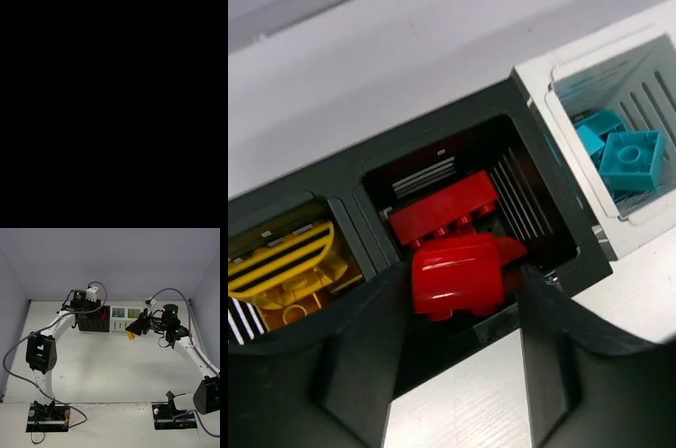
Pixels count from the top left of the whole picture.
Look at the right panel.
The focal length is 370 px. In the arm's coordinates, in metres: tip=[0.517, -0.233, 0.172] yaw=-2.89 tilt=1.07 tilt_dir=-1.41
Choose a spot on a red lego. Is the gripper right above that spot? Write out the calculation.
Red lego: pixel (455, 274)
Where the gripper would land: (461, 271)
Gap right in the image ≈ -0.004 m
Gap up in the image ≈ -0.002 m
Image right, in the arm's axes = (cos(yaw), sin(yaw)) = (cos(-2.89), sin(-2.89)) = (-0.969, -0.249)
Image up, in the arm's axes = (-sin(yaw), cos(yaw)) = (0.249, -0.969)
Move = gap right × image right + gap up × image up = -0.004 × (-0.969, -0.249) + (-0.002) × (0.249, -0.969) = (0.003, 0.003) m
New position = tip + move = (0.517, -0.233) + (0.003, 0.003) = (0.520, -0.230) m
Distance to move = √(0.003² + 0.003²) = 0.004 m
Lined up (within 0.02 m)? 0.004 < 0.02, so yes
